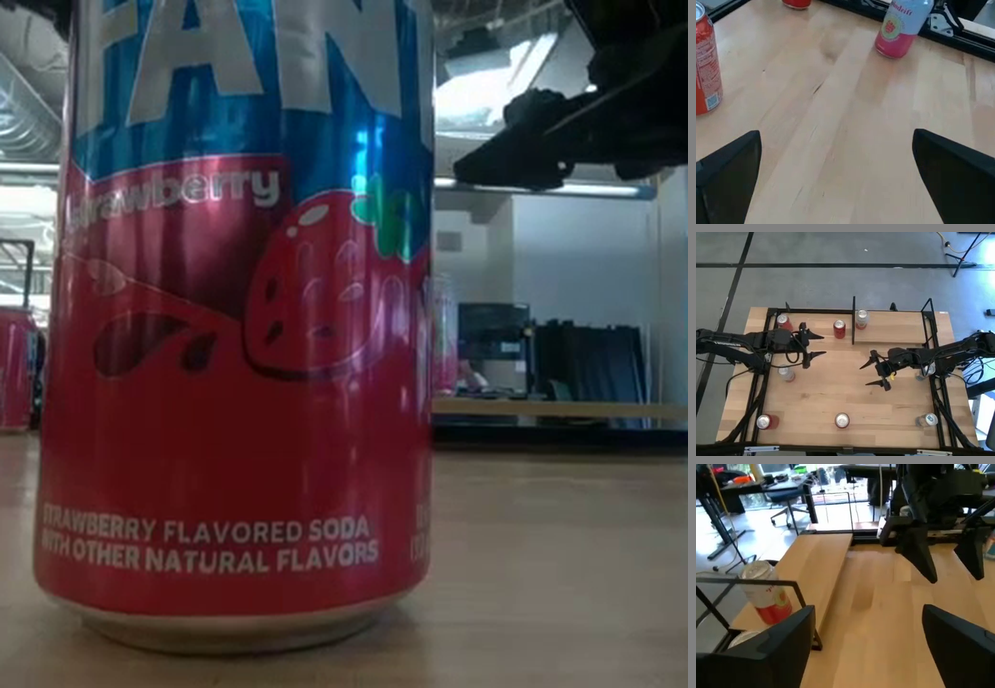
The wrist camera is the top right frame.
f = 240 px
If the gripper moves 7 inches in the direction it points, is it still short of the Spindrift can at [905, 19], or not?
Yes

Compute the lateral displacement of the Spindrift can at [905, 19] from the center of the fingertips. I need it in inches. No need to be exact.
Right by 6 inches

